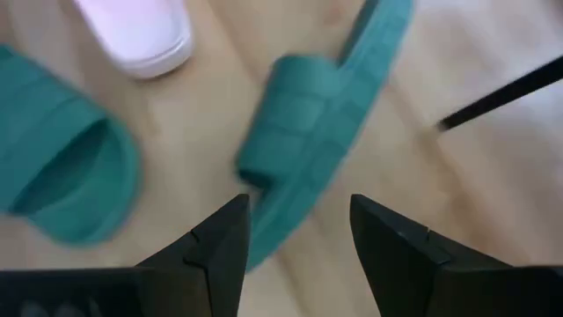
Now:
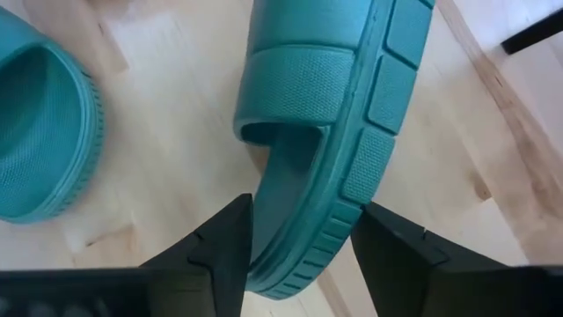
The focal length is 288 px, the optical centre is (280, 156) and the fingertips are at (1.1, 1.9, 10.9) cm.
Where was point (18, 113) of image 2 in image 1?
[80, 165]
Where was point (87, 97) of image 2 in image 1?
[132, 155]
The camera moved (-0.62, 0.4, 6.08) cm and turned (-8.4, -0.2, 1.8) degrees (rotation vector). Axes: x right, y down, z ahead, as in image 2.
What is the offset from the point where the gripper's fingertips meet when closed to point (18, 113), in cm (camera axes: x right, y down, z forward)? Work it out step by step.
Match in image 1: (80, 165)
Lens distortion: small
Corrected for the turn = (80, 165) rotated by (8.4, 0.2, -1.8) degrees = (80, 129)
Shift in x = 80 - 18 = 62 px
Pixels from centre = 80 - 280 = -200 px
Depth = (focal length · move right - pixels from centre · move ahead) / shift = (288 · (-0.62) - (-200) · 6.08) / 62 = (-178.56 - (-1216)) / 62 = 1037.44 / 62 = 16.7 cm
Right of the camera = (x - centre x) · depth / focal length = (18 - 280) · 16.7 / 288 = -15.2 cm
Down from the camera = (y - centre y) · depth / focal length = (113 - 156) · 16.7 / 288 = -2.5 cm
From the fingertips = (right, down, depth) - fingertips = (-15.2, -2.5, 16.7) - (1.1, 1.9, 10.9) = (-16.3, -4.4, 5.8) cm
Is that point where the fingertips would close? no
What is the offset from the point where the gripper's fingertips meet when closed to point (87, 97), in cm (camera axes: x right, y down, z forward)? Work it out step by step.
Match in image 1: (132, 155)
Lens distortion: small
Corrected for the turn = (132, 155) rotated by (8.4, 0.2, -1.8) degrees = (131, 117)
Shift in x = 131 - 87 = 44 px
Pixels from centre = 131 - 280 = -149 px
Depth = (focal length · move right - pixels from centre · move ahead) / shift = (288 · (-0.62) - (-149) · 6.08) / 44 = (-178.56 - (-905.92)) / 44 = 727.36 / 44 = 16.5 cm
Right of the camera = (x - centre x) · depth / focal length = (87 - 280) · 16.5 / 288 = -11.1 cm
Down from the camera = (y - centre y) · depth / focal length = (97 - 156) · 16.5 / 288 = -3.4 cm
From the fingertips = (right, down, depth) - fingertips = (-11.1, -3.4, 16.5) - (1.1, 1.9, 10.9) = (-12.2, -5.3, 5.6) cm
Is that point where the fingertips would close? no
